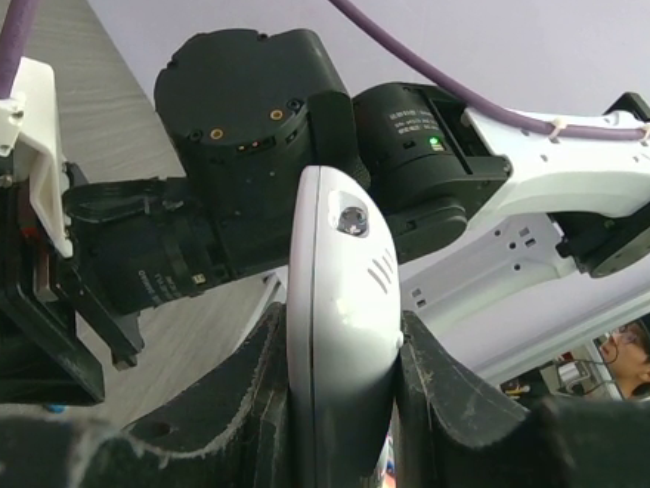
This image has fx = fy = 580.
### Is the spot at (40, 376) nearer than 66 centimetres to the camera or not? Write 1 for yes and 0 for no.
1

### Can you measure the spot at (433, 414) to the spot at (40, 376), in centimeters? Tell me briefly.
~26.3 centimetres

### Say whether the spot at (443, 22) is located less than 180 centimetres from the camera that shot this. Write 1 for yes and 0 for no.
1

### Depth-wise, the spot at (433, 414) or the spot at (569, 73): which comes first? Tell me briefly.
The spot at (433, 414) is in front.

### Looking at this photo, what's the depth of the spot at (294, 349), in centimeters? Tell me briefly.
That's 9.1 centimetres.

